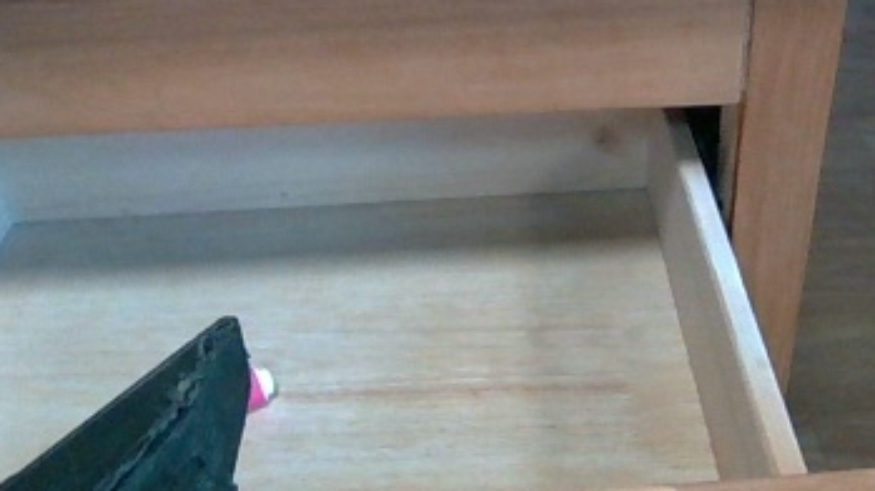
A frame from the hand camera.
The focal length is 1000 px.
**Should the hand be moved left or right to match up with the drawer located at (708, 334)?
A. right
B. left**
A.

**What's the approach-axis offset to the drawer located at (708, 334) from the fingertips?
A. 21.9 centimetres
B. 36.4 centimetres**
A.

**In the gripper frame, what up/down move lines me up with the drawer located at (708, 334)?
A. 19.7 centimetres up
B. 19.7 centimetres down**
B.

